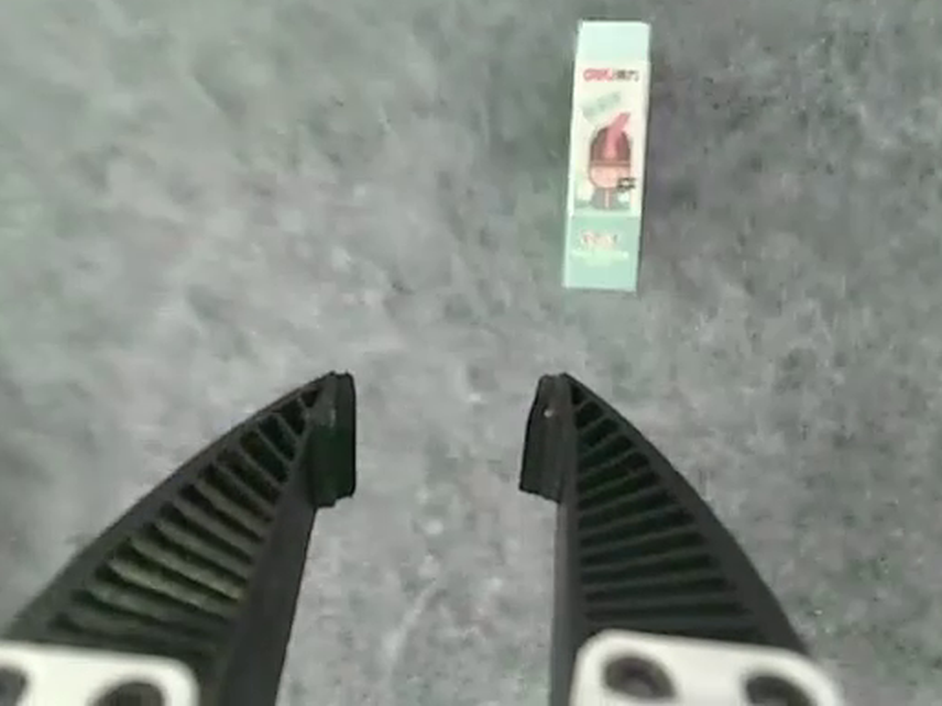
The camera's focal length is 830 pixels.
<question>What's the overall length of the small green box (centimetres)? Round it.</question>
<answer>6 cm end to end.</answer>
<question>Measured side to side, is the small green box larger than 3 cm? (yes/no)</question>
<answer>No.</answer>
